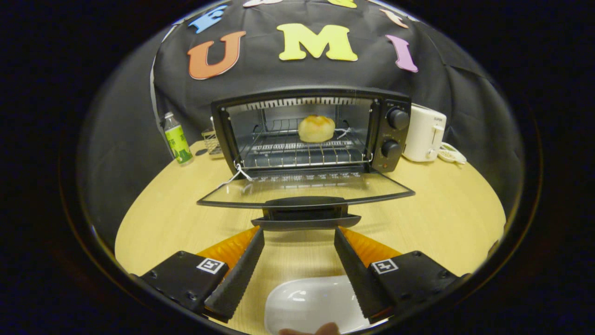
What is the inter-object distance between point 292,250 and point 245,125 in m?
0.28

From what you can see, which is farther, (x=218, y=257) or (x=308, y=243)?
(x=308, y=243)

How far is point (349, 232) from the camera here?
125 mm

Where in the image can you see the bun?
(316, 128)

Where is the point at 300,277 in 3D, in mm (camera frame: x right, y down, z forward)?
(0, 148, 147)

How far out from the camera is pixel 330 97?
18.8 centimetres

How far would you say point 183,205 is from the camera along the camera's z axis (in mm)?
257

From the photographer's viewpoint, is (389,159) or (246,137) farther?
(246,137)

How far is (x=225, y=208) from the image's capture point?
0.25 m

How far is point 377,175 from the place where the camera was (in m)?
0.30

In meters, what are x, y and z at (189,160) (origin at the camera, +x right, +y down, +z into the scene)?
(-0.368, -0.051, 0.401)

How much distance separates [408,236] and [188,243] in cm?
36.5

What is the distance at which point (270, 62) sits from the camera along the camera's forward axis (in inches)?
17.56

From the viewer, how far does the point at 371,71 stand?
18.60 inches

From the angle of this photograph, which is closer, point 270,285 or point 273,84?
point 270,285

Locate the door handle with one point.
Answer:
(305, 213)

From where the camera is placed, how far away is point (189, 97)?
0.47 meters

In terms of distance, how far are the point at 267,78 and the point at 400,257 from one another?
67.9cm

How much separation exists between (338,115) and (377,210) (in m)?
0.32
